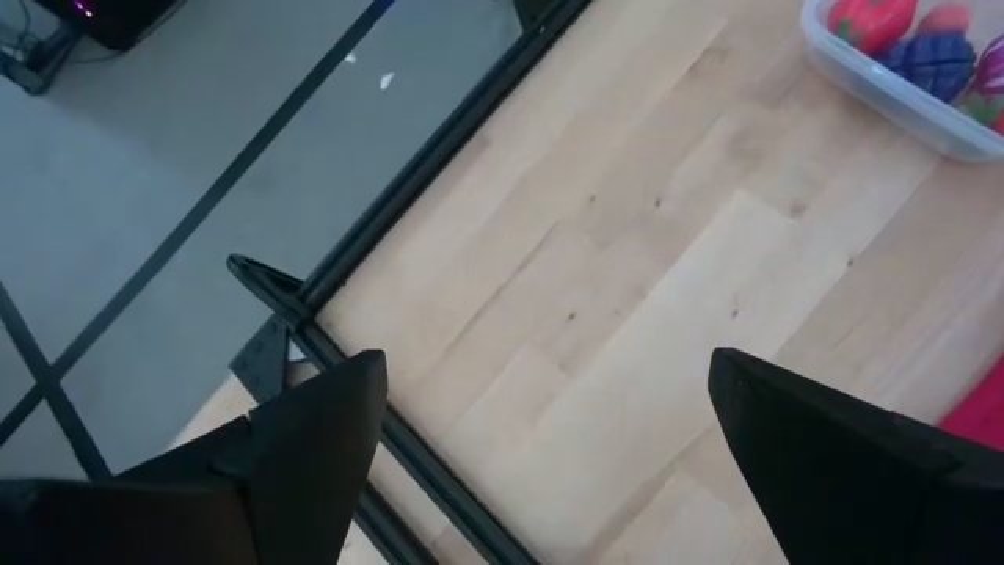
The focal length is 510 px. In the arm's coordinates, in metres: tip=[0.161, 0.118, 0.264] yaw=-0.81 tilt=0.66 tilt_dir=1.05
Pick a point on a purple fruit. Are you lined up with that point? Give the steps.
Purple fruit: at (932, 57)
Where the gripper would land if lowered straight down: (605, 416)
Gap right in the picture ≈ 0.224 m
Gap up in the picture ≈ 0.221 m
Picture right, in the arm's axes = (cos(yaw), sin(yaw)) = (cos(-0.81), sin(-0.81)) = (0.689, -0.724)
Picture up, in the arm's axes = (-sin(yaw), cos(yaw)) = (0.724, 0.689)
Move = gap right × picture right + gap up × picture up = 0.224 × (0.689, -0.724) + 0.221 × (0.724, 0.689) = (0.314, -0.010) m
Target = tip + move = (0.161, 0.118) + (0.314, -0.010) = (0.475, 0.108) m
Length of the move = √(0.314² + (-0.010)²) = 0.314 m
Lined up (within 0.02 m)? 0.314 ≥ 0.02, so no
